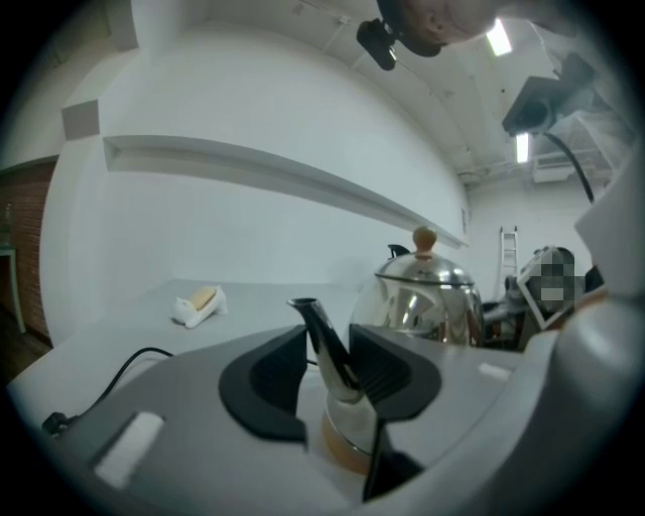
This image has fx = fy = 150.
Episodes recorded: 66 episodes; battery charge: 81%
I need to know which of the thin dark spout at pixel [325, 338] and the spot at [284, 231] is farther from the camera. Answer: spot at [284, 231]
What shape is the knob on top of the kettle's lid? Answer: The knob is rounded, like a small ball.
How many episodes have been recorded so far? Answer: So far, 66 episodes have been recorded.
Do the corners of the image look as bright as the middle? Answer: No, the corners are dark and the middle is much brighter.
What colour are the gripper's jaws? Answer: Black
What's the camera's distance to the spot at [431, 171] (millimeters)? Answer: 1679
